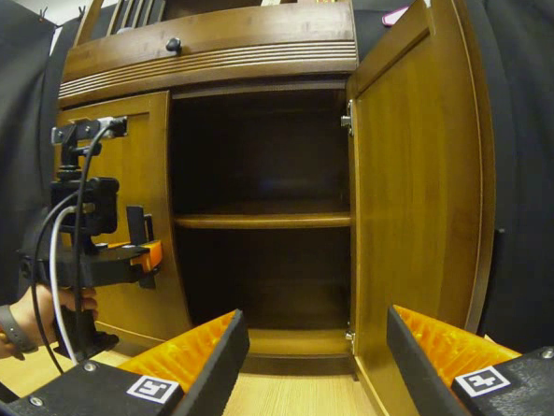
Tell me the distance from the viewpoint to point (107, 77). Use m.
Roughly 0.435 m from the viewpoint.
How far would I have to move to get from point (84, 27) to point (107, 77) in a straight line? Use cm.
Close to 22.5 cm.
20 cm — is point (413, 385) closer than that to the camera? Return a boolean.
True
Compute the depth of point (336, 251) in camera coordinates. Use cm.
Around 80.8 cm.
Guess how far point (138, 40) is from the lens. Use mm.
I'd say 423 mm.
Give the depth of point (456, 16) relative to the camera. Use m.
Its depth is about 0.110 m.
